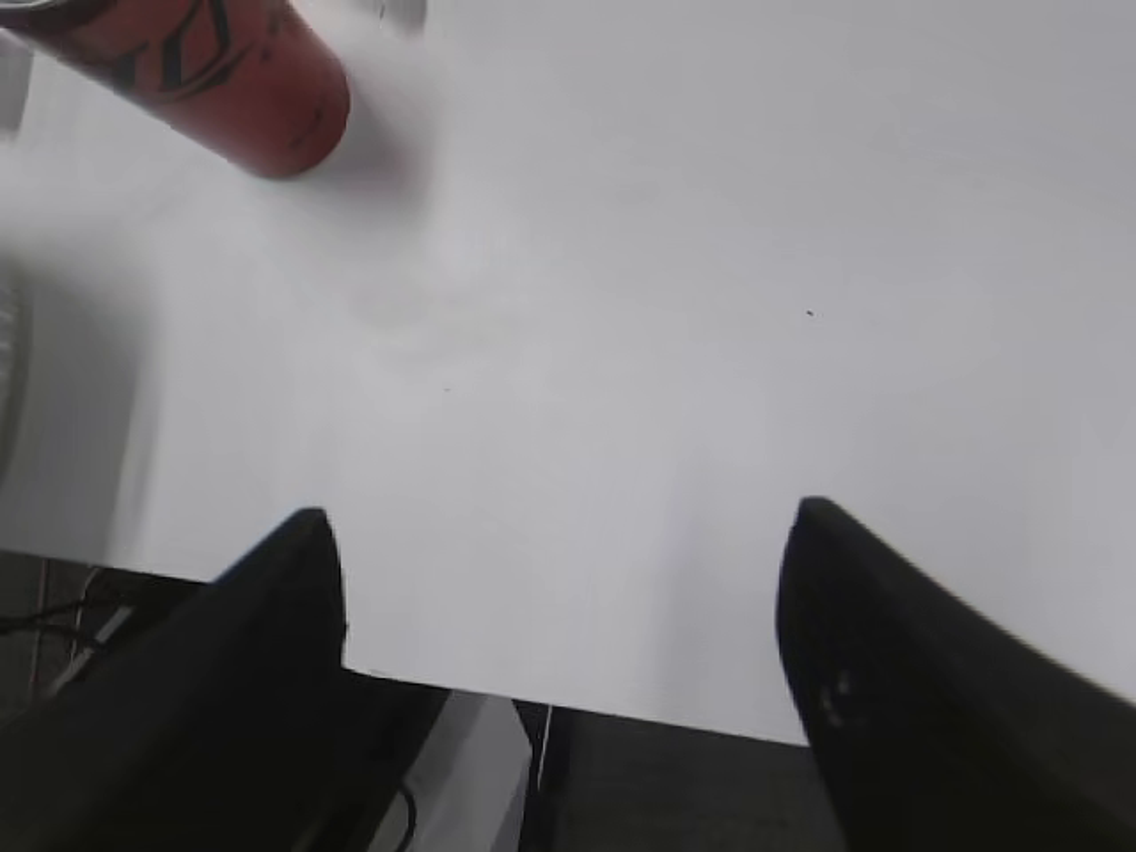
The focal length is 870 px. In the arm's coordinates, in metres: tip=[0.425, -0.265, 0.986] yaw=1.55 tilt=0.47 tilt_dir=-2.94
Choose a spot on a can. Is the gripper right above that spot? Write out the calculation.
Can: at (235, 71)
Where the gripper would land: (612, 479)
Error right in the picture ≈ -0.101 m
Error up in the picture ≈ 0.119 m
Picture right, in the arm's axes = (cos(yaw), sin(yaw)) = (cos(1.55), sin(1.55)) = (0.021, 1.000)
Picture up, in the arm's axes = (-sin(yaw), cos(yaw)) = (-1.000, 0.021)
Move = error right * picture right + error up * picture up = -0.101 * (0.021, 1.000) + 0.119 * (-1.000, 0.021) = (-0.121, -0.099) m
Goal = tip + move = (0.425, -0.265) + (-0.121, -0.099) = (0.304, -0.364) m
Length of the move = sqrt((-0.121)^2 + (-0.099)^2) = 0.156 m
Lined up (within 0.02 m)? 0.156 >= 0.02, so no
